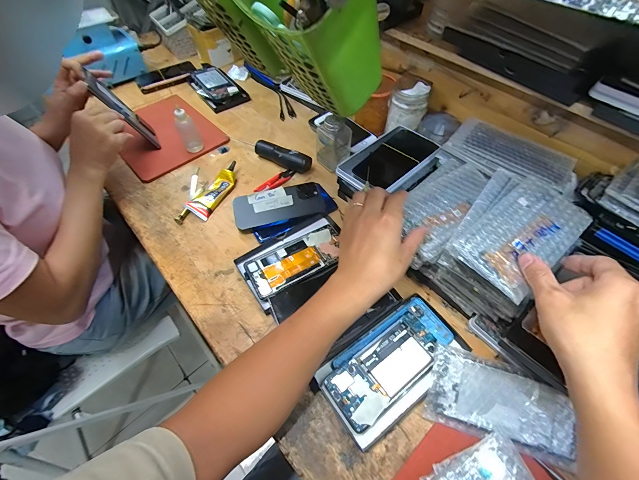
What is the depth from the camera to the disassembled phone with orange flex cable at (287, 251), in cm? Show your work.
Edges: (245, 281), (338, 227)
True span across the view: about 17.2 cm
Apparent span = sqrt((338 - 245)^2 + (281 - 227)^2) = 108 px
Focal length: about 300 px
Distance from the camera = focal length * true span / apparent span = 300 * 17.2 / 108 = 47.8 cm
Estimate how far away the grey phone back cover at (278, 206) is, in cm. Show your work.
Edges: (234, 217), (330, 197)
True span across the view: about 18.0 cm
Apparent span = sqrt((330 - 234)^2 + (217 - 197)^2) = 98 px
Distance from the camera = focal length * true span / apparent span = 300 * 18.0 / 98 = 55.1 cm
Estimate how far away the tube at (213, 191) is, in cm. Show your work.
Edges: (187, 210), (235, 162)
True span across the view: about 13.1 cm
Apparent span = sqrt((235 - 187)^2 + (210 - 162)^2) = 68 px
Distance from the camera = focal length * true span / apparent span = 300 * 13.1 / 68 = 57.8 cm
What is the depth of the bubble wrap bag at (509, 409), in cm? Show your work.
Edges: (431, 384), (576, 438)
True span across the view: about 18.3 cm
Apparent span = sqrt((576 - 431)^2 + (438 - 384)^2) = 155 px
Distance from the camera = focal length * true span / apparent span = 300 * 18.3 / 155 = 35.4 cm
